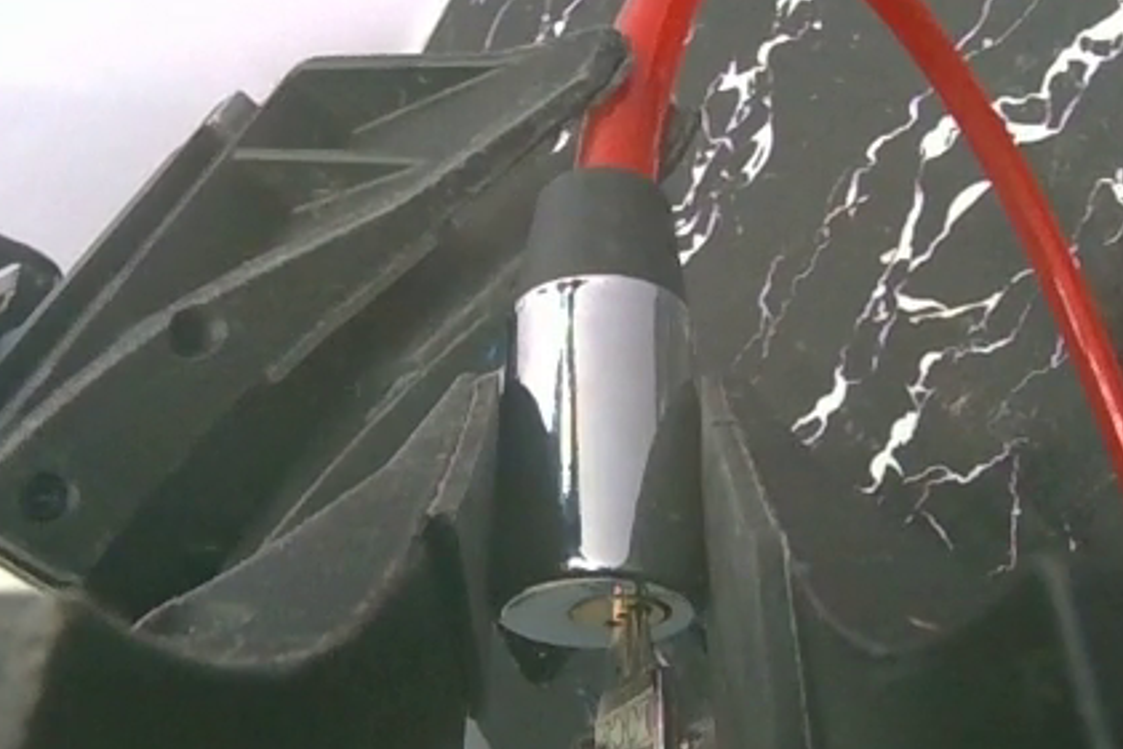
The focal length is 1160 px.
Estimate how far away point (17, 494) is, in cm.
17.3
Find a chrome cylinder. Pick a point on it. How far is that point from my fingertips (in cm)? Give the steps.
Where the fingertips would meet: at (562, 386), depth ~ 14.9 cm
Chrome cylinder: at (601, 398), depth ~ 13.6 cm
Ahead = object depth - fingertip depth = 13.6 - 14.9 = -1.3 cm
Right of the fingertips ~ 0.5 cm
Down from the fingertips ~ 0.0 cm
Straight-line distance = sqrt(ahead**2 + right**2 + down**2) = sqrt((-1.3)**2 + 0.5**2 + 0.0**2) = 1.4 cm
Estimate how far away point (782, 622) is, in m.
0.074
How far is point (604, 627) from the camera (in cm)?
13.2
